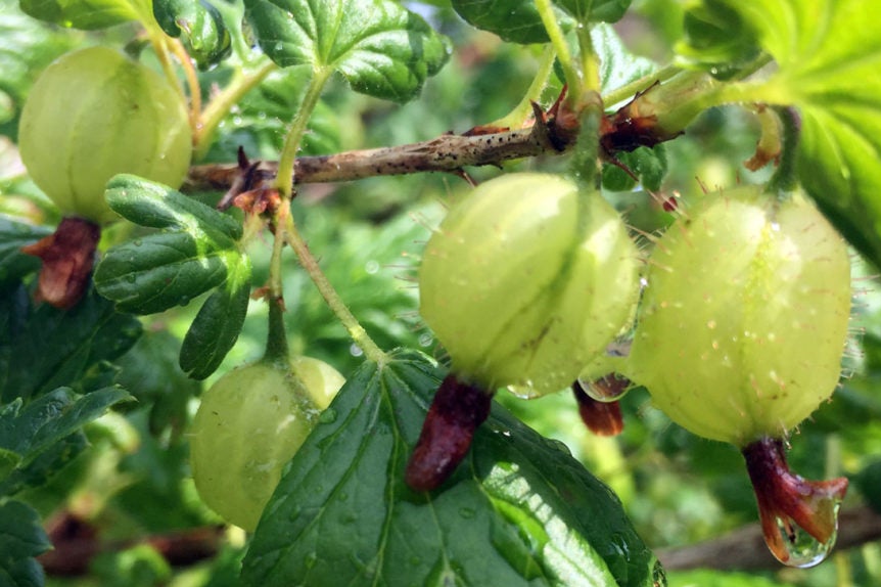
Which of the thin twig at pixel column 389, row 160 and the green leaf at pixel column 450, row 524 is at the greater distance from the camera? Answer in a sentence.
=> It would be the thin twig.
So how far away from us is the brown dried calyx at pixel column 66, row 262 in this picture in centimeters? Answer in a sentence.
=> It's about 13.0 centimeters away.
Work out how far the gooseberry at pixel column 750, row 347 is from the camera's viewpoint. Use centimeters. Answer in a sentence.
=> I'd say 10.3 centimeters.
